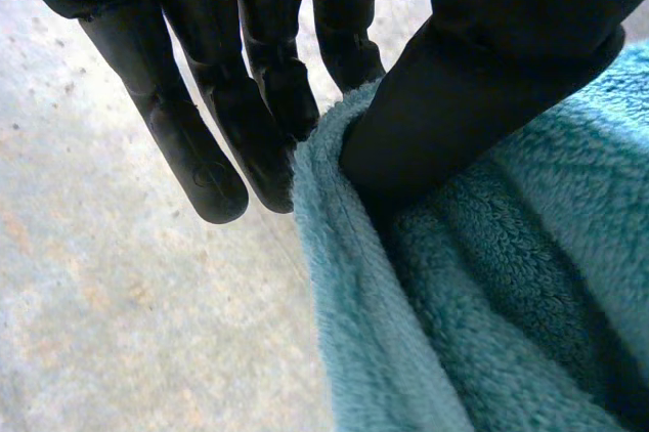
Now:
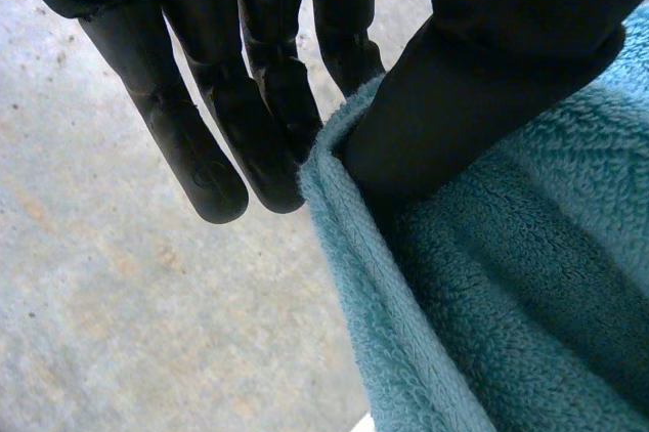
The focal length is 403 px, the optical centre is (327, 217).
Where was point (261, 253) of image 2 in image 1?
[230, 298]
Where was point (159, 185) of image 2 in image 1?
[141, 220]
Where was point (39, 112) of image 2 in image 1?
[38, 134]
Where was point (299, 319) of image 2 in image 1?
[258, 370]
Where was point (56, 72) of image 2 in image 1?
[62, 99]
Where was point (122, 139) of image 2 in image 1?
[113, 171]
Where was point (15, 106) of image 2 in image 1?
[16, 127]
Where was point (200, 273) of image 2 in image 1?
[166, 311]
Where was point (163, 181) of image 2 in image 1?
[146, 216]
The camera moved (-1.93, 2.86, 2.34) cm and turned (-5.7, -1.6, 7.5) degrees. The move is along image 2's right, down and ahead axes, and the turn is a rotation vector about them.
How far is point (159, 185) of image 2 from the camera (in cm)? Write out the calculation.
Same point in image 1: (141, 220)
Lens distortion: small
Corrected for the turn = (141, 220) rotated by (5.7, 1.6, -7.5) degrees = (154, 203)
Shift in y = 203 - 185 = 18 px
Pixels from centre = 203 - 217 = -14 px
Depth = (focal length × move down - pixels from centre × move ahead) / shift = (403 × 2.86 - (-14) × 2.34) / 18 = (1152.58 - (-32.76)) / 18 = 1185.34 / 18 = 65.9 cm
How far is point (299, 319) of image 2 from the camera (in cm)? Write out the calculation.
Same point in image 1: (258, 370)
Lens distortion: small
Corrected for the turn = (258, 370) rotated by (5.7, 1.6, -7.5) degrees = (289, 332)
Shift in y = 332 - 319 = 13 px
Pixels from centre = 332 - 217 = 115 px
Depth = (focal length × move down - pixels from centre × move ahead) / shift = (403 × 2.86 - 115 × 2.34) / 13 = (1152.58 - 269.1) / 13 = 883.48 / 13 = 68.0 cm
